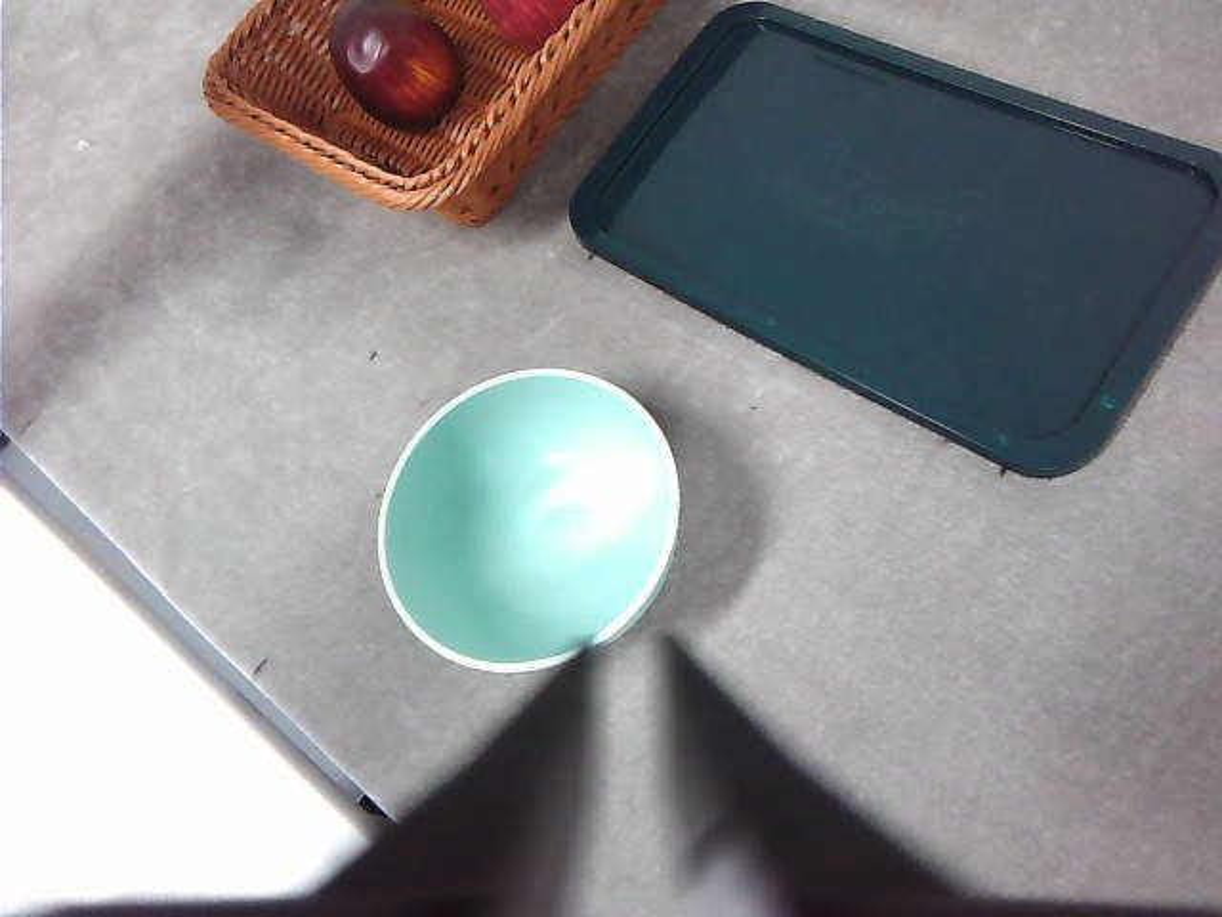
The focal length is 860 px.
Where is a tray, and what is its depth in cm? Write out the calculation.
Position in the image: (898, 230)
Edge pixels: (661, 82), (1175, 343)
Size in pixels = √((1175 - 661)² + (343 - 82)²) = 576 px
Physical size ≈ 27.1 cm
Distance = focal length × physical size / size in pixels = 860 × 27.1 / 576 = 40.5 cm
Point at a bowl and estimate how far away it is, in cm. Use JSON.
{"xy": [529, 518], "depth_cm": 38.0}
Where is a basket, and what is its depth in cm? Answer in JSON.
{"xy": [436, 188], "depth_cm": 38.9}
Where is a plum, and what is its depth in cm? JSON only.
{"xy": [396, 63], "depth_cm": 44.0}
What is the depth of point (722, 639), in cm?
34.5
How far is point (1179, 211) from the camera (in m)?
0.36
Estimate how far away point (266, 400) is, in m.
0.45
